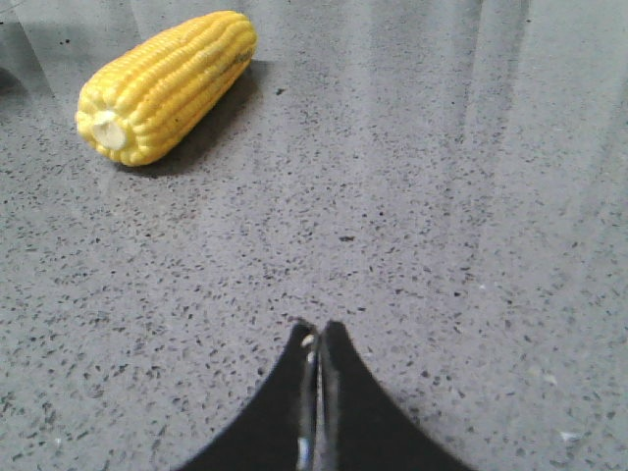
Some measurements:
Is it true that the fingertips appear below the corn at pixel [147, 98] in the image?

yes

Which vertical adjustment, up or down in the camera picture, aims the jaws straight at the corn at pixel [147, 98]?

up

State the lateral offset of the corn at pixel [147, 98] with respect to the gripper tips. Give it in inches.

left 3.1 in

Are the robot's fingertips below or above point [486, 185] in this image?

below

